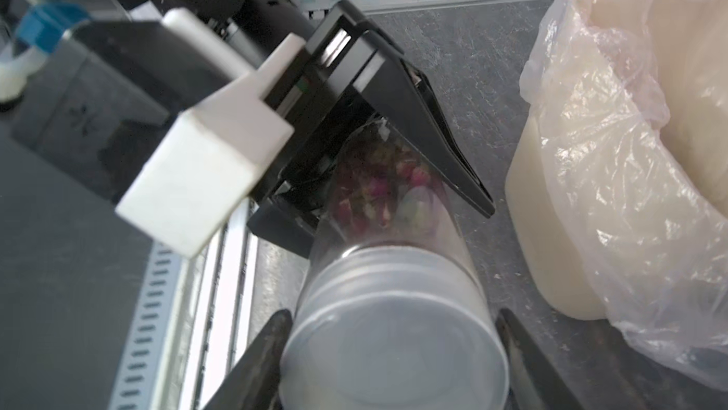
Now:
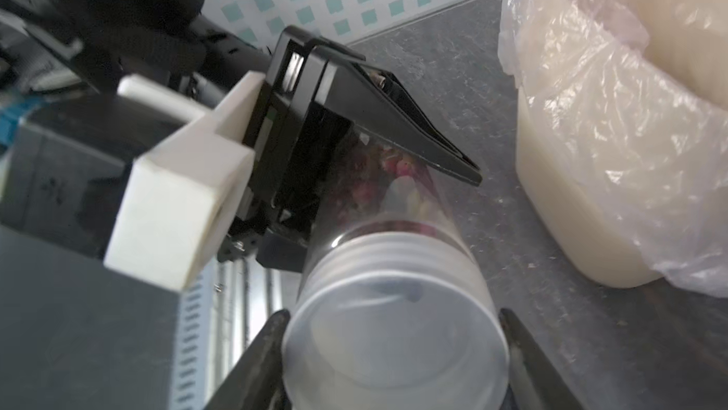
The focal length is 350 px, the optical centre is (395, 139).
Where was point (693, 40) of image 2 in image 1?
[702, 113]
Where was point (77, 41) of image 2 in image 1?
moved
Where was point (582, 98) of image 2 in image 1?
[594, 158]
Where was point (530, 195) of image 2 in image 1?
[512, 212]
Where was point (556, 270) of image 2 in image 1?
[518, 287]
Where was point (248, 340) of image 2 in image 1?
[218, 279]
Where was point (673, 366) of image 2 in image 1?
[599, 396]
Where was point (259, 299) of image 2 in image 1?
[235, 242]
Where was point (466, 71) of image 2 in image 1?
[480, 73]
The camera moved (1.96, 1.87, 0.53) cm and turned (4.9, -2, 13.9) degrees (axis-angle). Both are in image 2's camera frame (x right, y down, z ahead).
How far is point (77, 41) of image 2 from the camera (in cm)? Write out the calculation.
Match in image 1: it moved, so can't triangulate
Depth by eye ≈ 15.4 cm
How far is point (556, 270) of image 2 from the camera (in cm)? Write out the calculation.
Match in image 1: (518, 287)
Lens distortion: small, but non-square pixels can throw off triangulation
Depth by eye ≈ 36.9 cm
